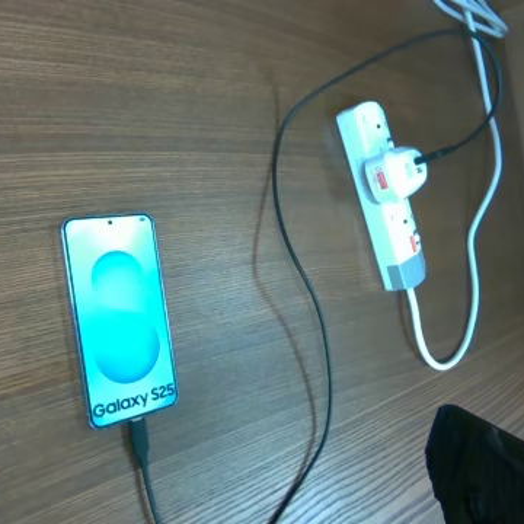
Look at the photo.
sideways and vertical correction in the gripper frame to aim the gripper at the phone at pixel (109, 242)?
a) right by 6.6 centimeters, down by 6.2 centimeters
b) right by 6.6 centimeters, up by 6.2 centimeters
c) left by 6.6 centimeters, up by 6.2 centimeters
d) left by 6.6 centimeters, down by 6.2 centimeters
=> d
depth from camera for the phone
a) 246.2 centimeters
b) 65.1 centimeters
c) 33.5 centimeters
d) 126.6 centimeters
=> c
